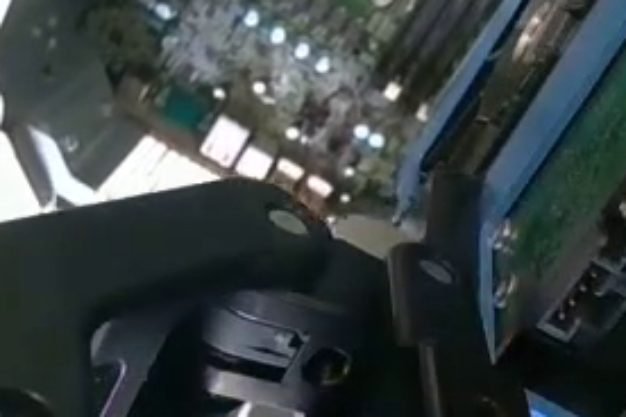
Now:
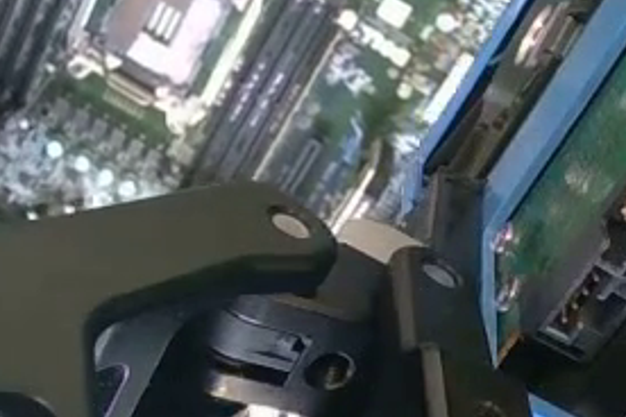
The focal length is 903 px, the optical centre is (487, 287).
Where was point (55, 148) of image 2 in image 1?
[252, 17]
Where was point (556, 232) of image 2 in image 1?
moved
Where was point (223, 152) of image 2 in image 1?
[427, 29]
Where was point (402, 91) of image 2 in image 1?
out of view
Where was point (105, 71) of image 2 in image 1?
out of view
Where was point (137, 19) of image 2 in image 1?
out of view
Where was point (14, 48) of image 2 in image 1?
out of view
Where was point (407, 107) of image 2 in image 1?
out of view
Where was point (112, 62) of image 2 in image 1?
out of view
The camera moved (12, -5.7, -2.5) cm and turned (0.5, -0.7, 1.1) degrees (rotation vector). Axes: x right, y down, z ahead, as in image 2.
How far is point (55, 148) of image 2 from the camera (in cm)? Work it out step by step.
Match in image 1: (252, 17)
Lens distortion: small
Without the rotation = (252, 17) rotated by (-0.5, 0.7, -1.1) degrees = (259, 31)
Shift in x = 259 - 55 = 204 px
Pixels from centre = 259 - 487 = -228 px
Depth = (focal length * move right - pixels from centre * move ahead) / shift = (903 * 12 - (-228) * (-2.5)) / 204 = (10836 - 570) / 204 = 10266 / 204 = 50.3 cm
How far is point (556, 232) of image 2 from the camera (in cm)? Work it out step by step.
Match in image 1: it moved, so can't triangulate
Estimated depth ≈ 12.9 cm
